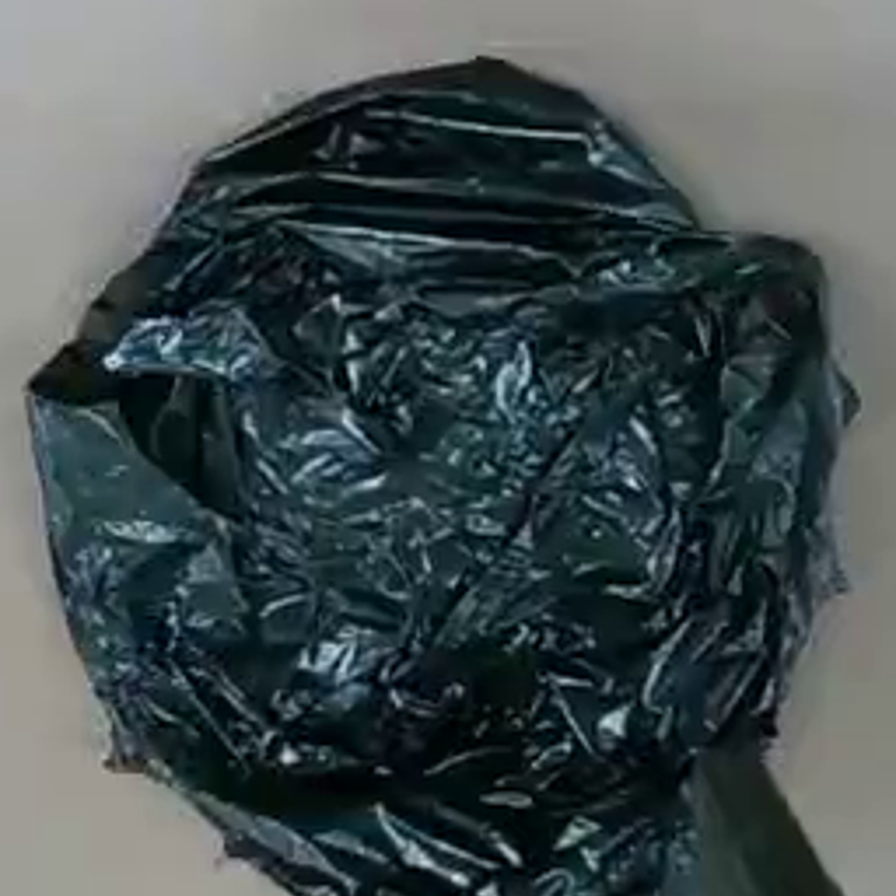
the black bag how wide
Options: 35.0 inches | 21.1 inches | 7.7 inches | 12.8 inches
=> 12.8 inches
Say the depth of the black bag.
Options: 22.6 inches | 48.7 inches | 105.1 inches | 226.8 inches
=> 22.6 inches
